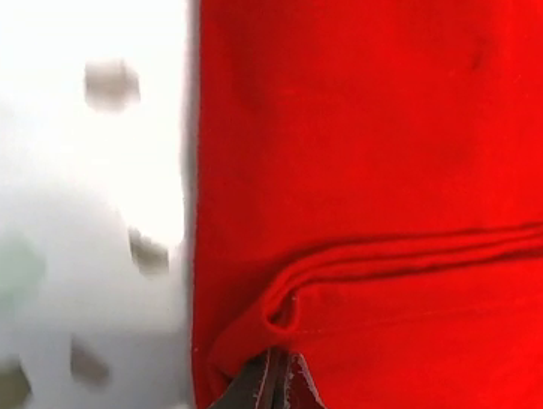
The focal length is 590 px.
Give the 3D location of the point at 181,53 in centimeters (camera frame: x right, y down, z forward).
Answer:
(-1.7, -2.9, 11.8)

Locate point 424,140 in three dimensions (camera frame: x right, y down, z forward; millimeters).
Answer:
(38, -16, 146)

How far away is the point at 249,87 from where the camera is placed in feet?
0.405

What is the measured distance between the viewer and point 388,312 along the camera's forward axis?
0.155m

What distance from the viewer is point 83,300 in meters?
0.122

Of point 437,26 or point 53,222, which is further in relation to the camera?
point 437,26

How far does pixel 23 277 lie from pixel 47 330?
0.013 metres

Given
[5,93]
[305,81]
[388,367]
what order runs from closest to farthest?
[5,93], [305,81], [388,367]

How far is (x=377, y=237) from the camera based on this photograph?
150mm

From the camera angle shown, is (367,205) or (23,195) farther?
(367,205)

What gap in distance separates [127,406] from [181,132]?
0.065 m

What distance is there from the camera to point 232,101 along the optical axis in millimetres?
123

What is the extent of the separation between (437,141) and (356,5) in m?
0.041

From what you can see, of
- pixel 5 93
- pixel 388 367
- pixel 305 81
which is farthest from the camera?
pixel 388 367

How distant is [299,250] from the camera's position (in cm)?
13.9

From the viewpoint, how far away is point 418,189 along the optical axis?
0.150 m

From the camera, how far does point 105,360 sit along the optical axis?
0.423ft

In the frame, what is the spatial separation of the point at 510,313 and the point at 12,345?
144mm

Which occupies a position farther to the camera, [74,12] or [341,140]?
[341,140]

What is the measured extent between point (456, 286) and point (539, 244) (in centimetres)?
3.7

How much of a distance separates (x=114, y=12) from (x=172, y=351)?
74 mm

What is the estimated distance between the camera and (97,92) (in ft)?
0.370

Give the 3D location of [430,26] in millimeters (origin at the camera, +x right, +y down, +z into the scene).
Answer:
(37, -41, 138)
